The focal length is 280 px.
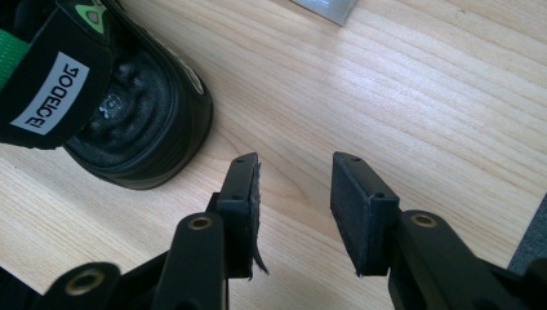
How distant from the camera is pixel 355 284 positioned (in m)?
0.14

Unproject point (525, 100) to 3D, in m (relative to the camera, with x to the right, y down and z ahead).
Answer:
(0.130, -0.028, 0.144)

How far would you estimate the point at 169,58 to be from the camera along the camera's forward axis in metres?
0.13

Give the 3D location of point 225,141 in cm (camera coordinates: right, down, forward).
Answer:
(-2.6, -0.7, 15.3)

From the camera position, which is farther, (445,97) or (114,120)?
(445,97)

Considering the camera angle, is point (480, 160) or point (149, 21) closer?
point (480, 160)

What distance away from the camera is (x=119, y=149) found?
0.12 metres

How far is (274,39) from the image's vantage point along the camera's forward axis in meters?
0.16

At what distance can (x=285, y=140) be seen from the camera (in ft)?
0.49

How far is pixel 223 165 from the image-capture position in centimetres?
15.2

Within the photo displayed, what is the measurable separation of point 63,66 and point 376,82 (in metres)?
0.14

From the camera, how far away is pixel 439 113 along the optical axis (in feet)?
0.48

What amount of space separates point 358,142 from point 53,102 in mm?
128

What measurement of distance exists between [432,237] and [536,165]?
12.5cm

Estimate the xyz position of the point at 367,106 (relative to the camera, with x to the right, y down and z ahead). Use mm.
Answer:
(50, -26, 150)

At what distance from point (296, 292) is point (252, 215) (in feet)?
0.29

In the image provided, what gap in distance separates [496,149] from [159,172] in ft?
0.55

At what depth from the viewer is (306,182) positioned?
148 millimetres

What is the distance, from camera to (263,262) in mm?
145

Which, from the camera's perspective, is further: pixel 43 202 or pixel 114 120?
pixel 43 202

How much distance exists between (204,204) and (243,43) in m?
0.09
